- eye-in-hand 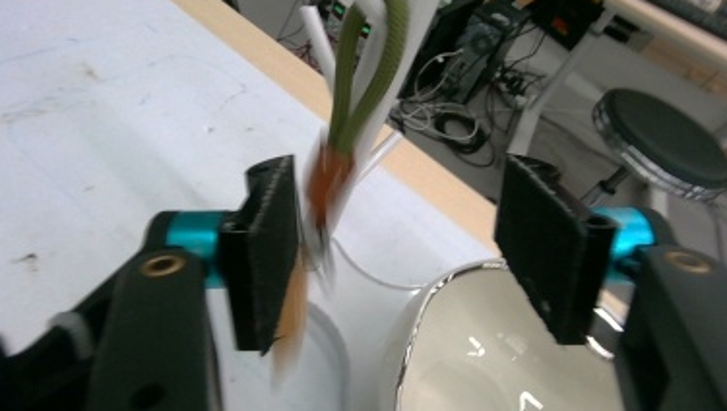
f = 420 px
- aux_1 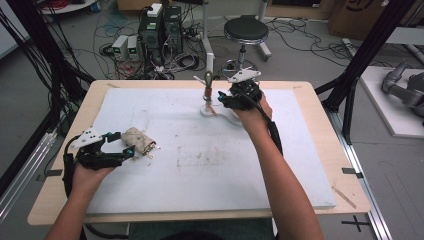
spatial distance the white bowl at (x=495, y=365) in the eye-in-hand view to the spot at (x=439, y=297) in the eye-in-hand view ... 7.9 centimetres.
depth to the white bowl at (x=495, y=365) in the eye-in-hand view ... 25.9 centimetres.
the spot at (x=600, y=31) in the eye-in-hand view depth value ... 142.6 centimetres.
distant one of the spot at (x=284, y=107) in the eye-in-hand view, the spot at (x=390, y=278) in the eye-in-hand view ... The spot at (x=284, y=107) in the eye-in-hand view.
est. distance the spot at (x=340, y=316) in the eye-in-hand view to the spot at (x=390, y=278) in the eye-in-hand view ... 5.4 centimetres.
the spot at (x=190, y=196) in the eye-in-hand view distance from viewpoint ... 30.3 centimetres.
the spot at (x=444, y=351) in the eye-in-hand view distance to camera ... 25.3 centimetres.
